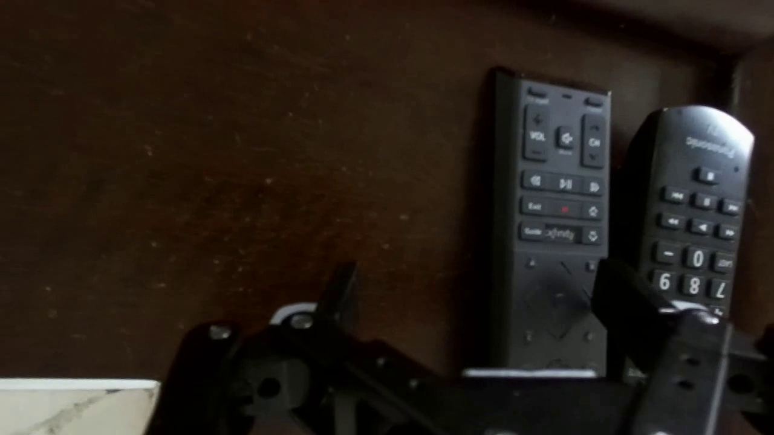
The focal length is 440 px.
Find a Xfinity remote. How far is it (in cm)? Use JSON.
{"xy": [552, 118], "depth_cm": 16.0}
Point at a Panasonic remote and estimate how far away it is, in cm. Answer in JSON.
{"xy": [681, 189], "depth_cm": 16.6}
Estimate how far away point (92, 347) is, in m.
0.136
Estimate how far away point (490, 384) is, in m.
0.091
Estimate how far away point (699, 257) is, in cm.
16.8
